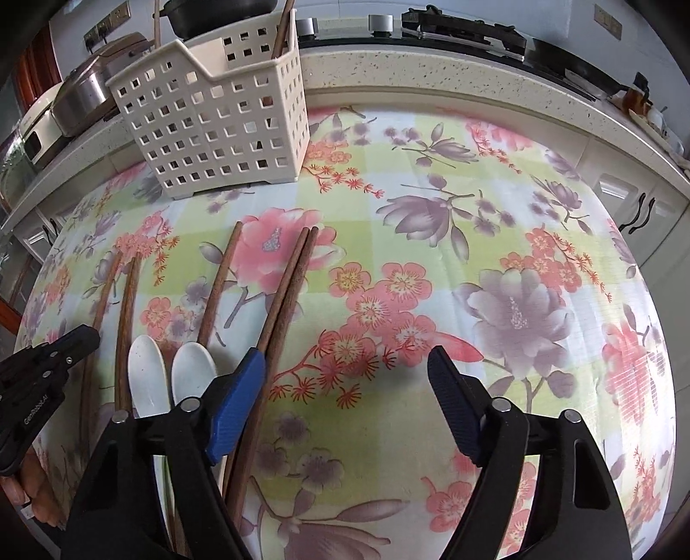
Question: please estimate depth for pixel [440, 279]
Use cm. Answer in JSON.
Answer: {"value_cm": 15.4}

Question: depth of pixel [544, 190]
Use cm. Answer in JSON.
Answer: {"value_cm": 20.0}

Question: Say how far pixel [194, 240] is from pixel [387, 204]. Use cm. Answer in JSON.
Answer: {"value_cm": 15.4}

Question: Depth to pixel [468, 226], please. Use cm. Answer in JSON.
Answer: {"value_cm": 17.5}

